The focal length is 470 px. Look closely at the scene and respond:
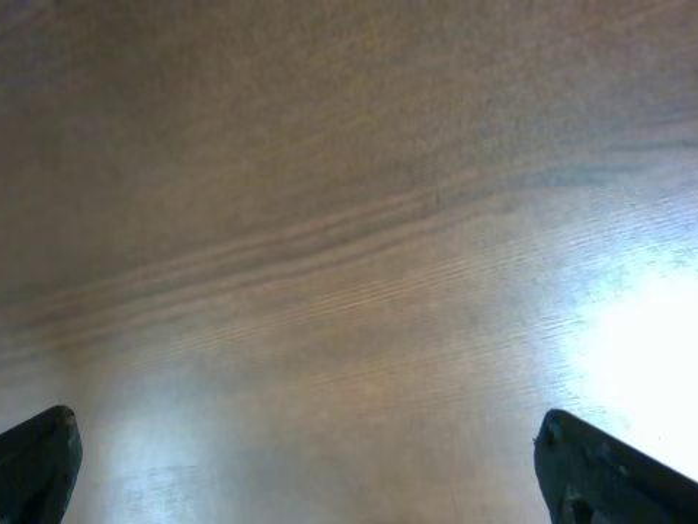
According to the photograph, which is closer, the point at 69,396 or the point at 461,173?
the point at 461,173

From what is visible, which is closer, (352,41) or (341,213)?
(352,41)

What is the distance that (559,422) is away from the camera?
3.61 inches

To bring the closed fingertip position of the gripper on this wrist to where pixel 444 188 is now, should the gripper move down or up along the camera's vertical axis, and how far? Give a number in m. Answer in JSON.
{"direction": "up", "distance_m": 0.072}

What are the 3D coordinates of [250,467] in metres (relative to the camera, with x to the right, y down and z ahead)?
(-0.066, 0.139, 0.313)

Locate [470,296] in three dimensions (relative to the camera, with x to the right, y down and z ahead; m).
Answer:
(0.066, 0.019, 0.265)

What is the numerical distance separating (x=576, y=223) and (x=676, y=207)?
46 mm

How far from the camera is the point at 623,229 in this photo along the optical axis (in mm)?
249

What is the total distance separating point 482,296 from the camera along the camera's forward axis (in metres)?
0.265

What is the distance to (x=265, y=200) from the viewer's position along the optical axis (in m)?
0.255

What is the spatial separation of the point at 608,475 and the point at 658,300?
219mm

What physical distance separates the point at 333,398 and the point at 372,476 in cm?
6.3

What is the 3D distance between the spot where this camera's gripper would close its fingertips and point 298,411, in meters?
0.211

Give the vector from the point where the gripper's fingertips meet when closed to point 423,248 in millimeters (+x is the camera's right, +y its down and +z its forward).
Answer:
(49, -42, 164)

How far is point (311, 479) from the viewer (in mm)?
312

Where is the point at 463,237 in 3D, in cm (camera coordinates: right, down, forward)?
(6.0, -1.3, 25.5)

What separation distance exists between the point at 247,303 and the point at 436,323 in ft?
0.359

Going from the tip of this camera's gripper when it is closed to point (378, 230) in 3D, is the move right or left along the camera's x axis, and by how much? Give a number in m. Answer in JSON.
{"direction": "right", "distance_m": 0.025}

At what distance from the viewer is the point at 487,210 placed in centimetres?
25.0

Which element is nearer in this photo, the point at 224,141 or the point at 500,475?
the point at 224,141

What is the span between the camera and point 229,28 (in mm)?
230

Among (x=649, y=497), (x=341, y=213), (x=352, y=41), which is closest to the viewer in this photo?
(x=649, y=497)

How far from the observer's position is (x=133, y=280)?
0.904 ft

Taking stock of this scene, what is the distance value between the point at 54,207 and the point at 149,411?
14.4 cm

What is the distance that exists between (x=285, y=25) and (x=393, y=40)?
2.09 inches

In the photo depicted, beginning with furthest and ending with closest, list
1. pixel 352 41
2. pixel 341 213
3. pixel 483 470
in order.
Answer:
pixel 483 470
pixel 341 213
pixel 352 41

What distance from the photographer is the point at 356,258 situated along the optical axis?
26.2 cm
